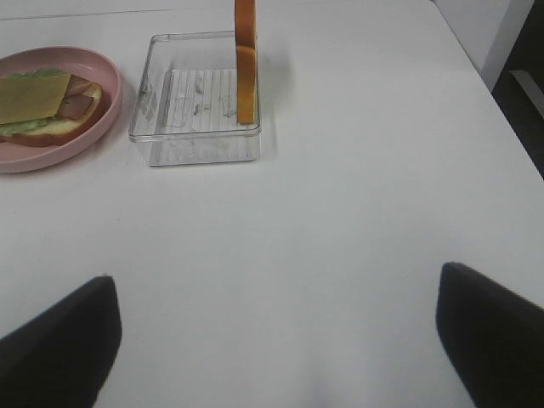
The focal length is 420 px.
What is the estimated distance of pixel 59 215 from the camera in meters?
0.42

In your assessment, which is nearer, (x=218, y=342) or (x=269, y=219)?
(x=218, y=342)

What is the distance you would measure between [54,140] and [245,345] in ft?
1.00

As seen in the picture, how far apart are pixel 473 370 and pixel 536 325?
0.087 ft

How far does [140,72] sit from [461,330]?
0.55m

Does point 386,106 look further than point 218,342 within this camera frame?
Yes

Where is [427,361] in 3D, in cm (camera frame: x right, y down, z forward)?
(11.5, 12.8, 31.8)

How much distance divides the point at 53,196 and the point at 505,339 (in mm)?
436

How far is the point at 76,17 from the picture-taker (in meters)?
0.68

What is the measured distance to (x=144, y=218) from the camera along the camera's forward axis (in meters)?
0.41

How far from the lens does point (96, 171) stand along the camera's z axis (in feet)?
1.49

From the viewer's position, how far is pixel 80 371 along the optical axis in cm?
9.7

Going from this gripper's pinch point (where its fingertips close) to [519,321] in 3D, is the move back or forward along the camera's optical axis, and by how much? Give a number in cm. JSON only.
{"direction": "back", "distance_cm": 3.4}

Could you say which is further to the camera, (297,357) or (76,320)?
(297,357)

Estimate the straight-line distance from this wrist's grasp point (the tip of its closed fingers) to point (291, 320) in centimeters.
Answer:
23.3

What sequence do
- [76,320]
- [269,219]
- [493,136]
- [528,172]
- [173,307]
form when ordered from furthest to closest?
1. [493,136]
2. [528,172]
3. [269,219]
4. [173,307]
5. [76,320]

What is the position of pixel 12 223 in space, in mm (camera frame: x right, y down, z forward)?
(-249, 33, 413)

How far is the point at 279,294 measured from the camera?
0.36 meters

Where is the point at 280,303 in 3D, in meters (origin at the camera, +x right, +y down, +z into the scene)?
(0.007, 0.094, 0.350)

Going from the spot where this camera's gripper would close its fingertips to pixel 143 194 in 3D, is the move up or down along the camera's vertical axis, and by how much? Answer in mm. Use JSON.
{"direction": "up", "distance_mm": 26}

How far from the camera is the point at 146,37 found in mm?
630

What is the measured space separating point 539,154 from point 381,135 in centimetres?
131.4

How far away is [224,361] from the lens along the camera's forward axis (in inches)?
12.70

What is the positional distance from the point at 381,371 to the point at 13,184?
0.40m

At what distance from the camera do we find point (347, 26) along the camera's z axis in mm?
625

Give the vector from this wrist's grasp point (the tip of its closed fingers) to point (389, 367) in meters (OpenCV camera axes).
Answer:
(0.086, 0.100, 0.195)

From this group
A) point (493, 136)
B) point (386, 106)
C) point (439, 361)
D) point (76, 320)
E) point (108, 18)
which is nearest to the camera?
point (76, 320)
